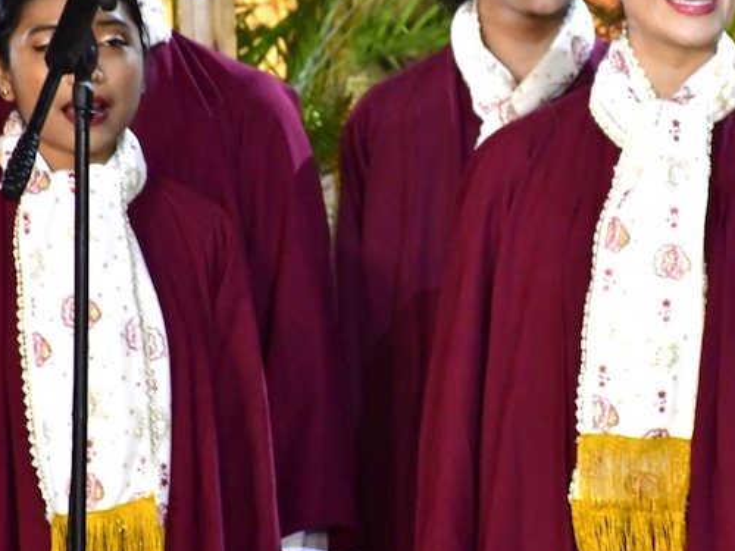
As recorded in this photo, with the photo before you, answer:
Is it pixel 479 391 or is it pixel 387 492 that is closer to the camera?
pixel 479 391

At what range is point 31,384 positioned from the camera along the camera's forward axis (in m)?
7.05

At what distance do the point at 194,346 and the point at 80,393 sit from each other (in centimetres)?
99

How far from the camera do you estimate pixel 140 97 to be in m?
7.93

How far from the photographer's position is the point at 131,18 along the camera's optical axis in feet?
24.7

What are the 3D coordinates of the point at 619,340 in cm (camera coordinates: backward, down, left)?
(-691, 10, -39)

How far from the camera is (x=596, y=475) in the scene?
22.5ft

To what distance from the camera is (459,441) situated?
7.14 meters

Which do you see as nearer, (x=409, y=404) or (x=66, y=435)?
(x=66, y=435)

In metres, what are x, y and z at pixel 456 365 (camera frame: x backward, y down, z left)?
(-7.21, 0.14, -0.14)

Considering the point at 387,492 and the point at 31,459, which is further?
the point at 387,492

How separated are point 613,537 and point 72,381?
867 mm

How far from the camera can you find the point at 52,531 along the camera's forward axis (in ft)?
22.9

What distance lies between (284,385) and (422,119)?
92cm

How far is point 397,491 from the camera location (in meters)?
8.50

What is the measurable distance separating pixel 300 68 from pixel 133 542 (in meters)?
4.37

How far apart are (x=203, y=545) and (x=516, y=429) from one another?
54 centimetres

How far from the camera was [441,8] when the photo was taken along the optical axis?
36.6ft

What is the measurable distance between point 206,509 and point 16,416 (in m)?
0.34

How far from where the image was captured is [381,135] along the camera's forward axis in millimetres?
8736

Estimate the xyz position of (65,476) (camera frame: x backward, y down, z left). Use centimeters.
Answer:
(-697, 31, 47)
